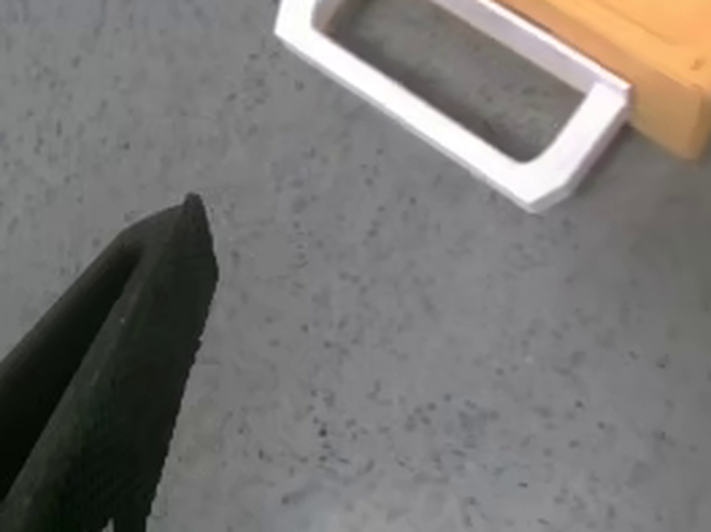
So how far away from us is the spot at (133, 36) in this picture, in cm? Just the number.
44.4
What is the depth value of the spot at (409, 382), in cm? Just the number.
36.7
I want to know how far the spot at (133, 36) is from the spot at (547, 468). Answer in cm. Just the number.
28.4
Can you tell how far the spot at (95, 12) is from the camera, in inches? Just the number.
17.8
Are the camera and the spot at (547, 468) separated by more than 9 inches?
yes
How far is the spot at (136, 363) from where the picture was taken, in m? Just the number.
0.102
